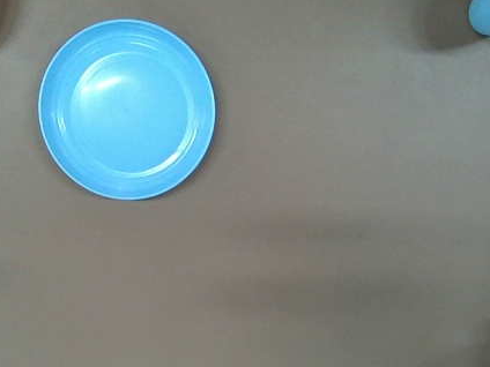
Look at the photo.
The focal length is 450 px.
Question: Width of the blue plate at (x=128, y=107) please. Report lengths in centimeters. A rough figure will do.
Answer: roughly 20 centimeters

